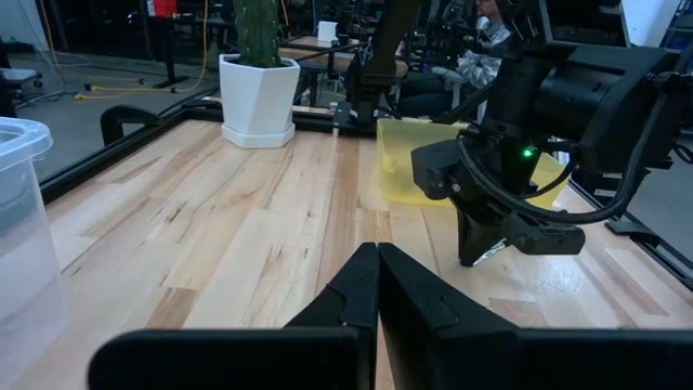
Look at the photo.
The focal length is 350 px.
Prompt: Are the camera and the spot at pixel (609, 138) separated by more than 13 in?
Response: no

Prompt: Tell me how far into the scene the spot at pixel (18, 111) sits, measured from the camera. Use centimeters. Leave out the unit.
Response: 315.6

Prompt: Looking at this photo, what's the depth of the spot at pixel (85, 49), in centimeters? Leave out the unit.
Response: 453.3

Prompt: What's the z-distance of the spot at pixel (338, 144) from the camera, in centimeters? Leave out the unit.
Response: 66.6

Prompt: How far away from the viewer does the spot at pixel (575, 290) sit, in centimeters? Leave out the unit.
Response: 35.8

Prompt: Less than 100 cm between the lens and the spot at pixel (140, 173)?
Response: yes

